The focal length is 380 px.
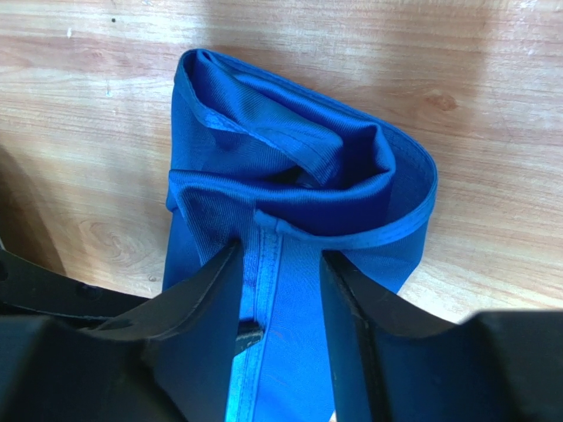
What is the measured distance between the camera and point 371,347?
0.209 feet

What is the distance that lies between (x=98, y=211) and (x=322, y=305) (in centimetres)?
13.6

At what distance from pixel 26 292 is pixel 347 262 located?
0.346ft

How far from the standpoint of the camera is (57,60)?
16.3cm

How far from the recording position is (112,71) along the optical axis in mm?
156

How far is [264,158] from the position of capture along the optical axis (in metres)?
0.132

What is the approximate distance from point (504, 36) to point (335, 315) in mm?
91

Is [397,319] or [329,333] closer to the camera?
[397,319]

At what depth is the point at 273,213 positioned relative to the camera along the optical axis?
0.429ft

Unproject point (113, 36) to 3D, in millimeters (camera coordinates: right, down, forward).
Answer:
(-66, -69, 148)

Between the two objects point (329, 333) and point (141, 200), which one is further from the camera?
point (141, 200)

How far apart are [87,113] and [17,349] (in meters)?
0.165

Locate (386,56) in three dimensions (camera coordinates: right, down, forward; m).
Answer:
(0.033, -0.048, 0.117)

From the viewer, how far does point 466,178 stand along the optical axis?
0.127m

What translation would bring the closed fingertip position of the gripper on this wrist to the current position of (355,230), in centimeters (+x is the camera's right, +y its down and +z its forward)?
(2.5, -1.0, -2.3)

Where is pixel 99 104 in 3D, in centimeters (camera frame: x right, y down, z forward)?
(-8.1, -4.8, 16.7)

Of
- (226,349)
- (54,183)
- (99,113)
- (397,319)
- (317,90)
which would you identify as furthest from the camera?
(54,183)

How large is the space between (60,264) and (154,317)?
8.05 inches

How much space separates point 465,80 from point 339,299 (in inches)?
2.96

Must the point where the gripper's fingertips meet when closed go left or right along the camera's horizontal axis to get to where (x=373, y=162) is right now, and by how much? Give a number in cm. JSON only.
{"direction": "right", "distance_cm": 3.0}

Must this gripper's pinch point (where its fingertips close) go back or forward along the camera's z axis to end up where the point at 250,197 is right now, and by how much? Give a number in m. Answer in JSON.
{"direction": "back", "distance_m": 0.020}

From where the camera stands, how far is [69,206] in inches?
8.34

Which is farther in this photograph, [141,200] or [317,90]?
[141,200]

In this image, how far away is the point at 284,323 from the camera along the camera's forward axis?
0.160 metres

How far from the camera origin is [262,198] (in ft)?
0.421

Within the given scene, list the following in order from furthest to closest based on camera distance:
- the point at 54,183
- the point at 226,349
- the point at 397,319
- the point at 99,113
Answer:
the point at 54,183 > the point at 99,113 > the point at 226,349 > the point at 397,319

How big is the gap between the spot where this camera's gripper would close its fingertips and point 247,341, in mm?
46
